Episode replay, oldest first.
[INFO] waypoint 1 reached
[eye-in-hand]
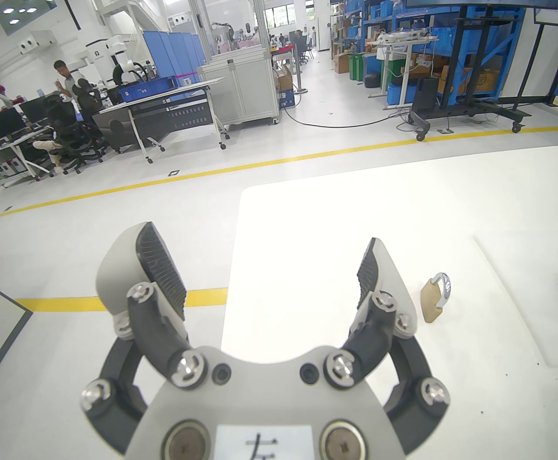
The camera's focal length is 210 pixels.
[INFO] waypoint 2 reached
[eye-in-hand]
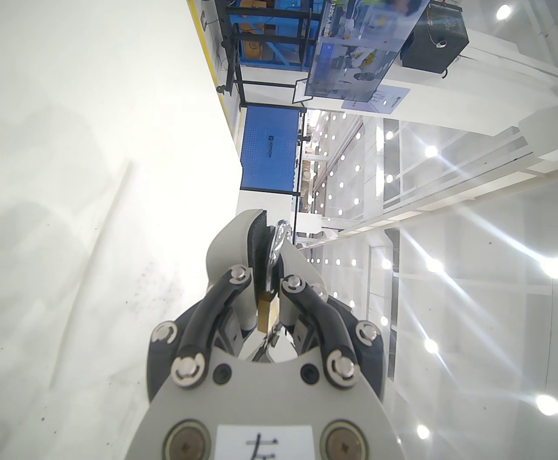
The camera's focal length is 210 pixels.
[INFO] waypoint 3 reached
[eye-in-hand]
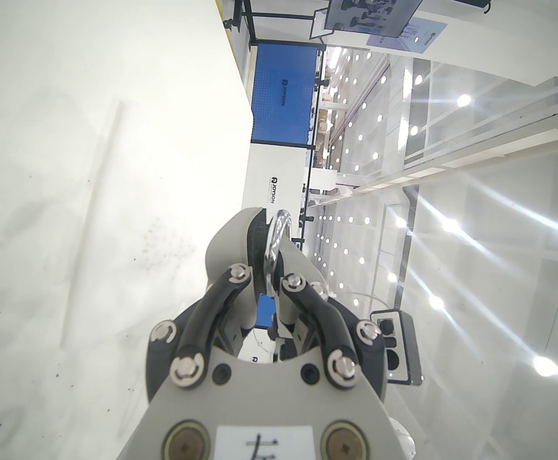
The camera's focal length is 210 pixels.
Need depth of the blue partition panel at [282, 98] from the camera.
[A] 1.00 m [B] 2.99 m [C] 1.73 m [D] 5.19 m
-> B
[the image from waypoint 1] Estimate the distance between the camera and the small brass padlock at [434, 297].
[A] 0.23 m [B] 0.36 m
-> A
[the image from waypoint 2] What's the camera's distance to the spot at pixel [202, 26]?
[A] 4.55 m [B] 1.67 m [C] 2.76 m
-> B
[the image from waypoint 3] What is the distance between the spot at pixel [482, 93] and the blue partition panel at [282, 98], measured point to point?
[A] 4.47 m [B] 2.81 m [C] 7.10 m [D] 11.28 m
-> A
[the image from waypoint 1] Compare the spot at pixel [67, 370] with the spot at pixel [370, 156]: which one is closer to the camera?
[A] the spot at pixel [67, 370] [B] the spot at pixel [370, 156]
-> A
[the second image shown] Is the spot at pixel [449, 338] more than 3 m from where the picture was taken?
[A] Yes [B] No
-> A
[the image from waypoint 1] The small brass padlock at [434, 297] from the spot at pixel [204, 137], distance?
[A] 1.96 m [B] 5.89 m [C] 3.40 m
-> C
